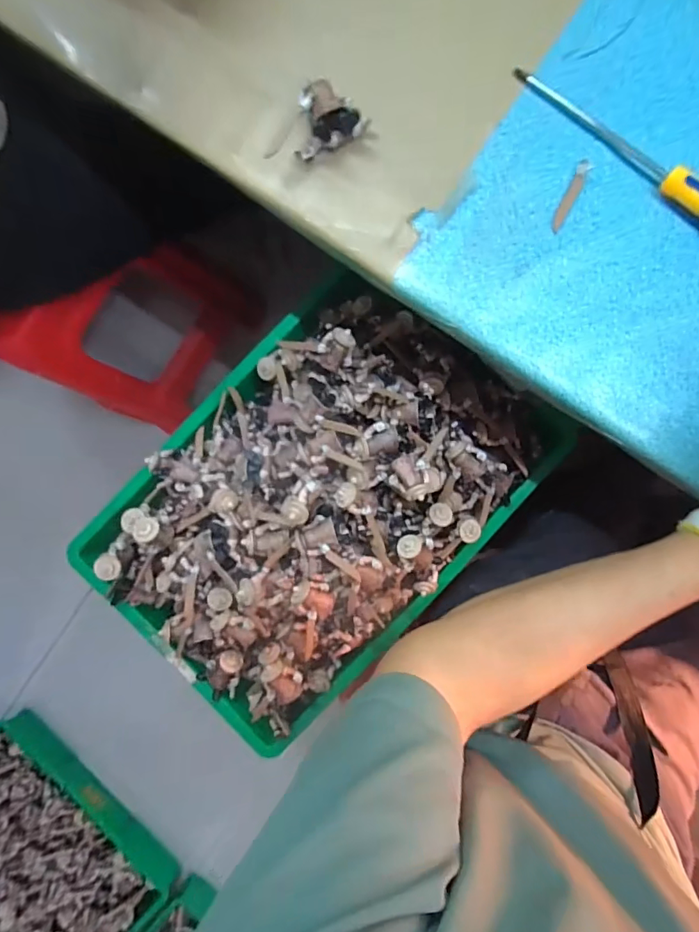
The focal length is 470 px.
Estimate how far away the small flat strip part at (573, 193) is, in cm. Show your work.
Endpoints: (588, 161), (552, 232)
Real span: about 6.4 cm
Span in pixels = sqrt((588 - 552)^2 + (232 - 161)^2) = 80 px
Depth = focal length * real span / span in pixels = 470 * 6.4 / 80 = 37.6 cm
